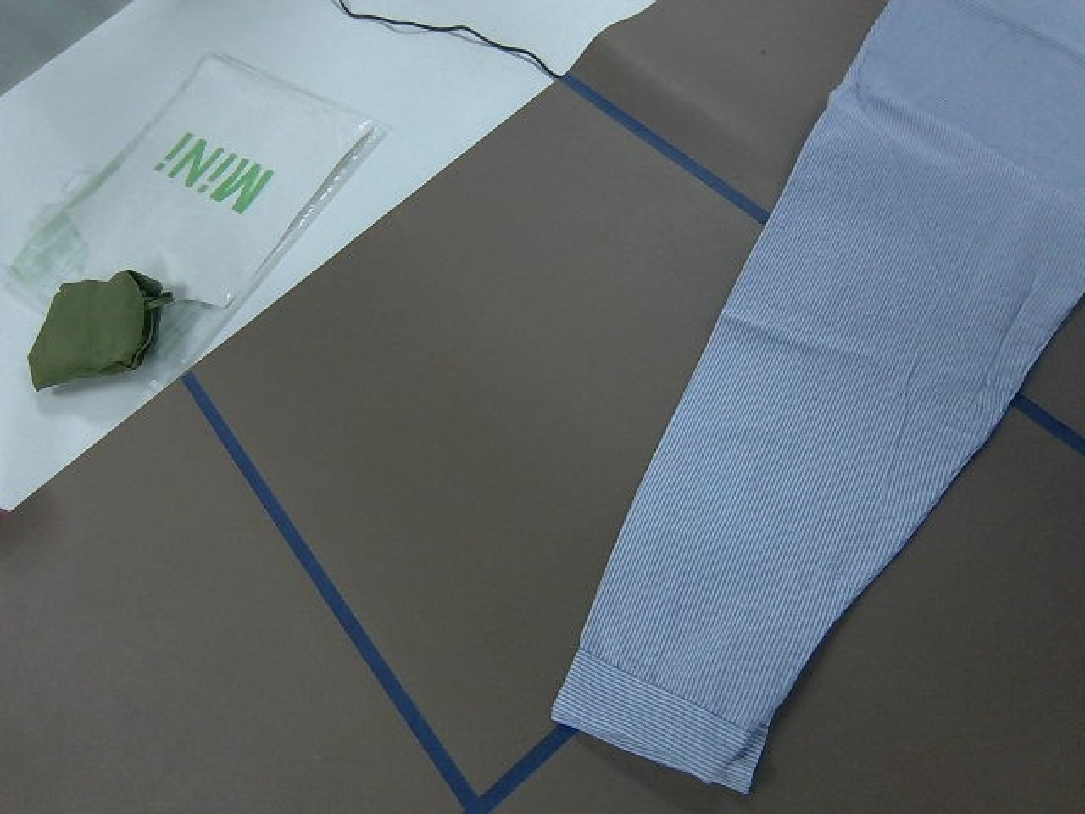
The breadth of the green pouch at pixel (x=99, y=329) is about 123 mm.
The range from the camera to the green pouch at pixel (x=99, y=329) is 755 mm.
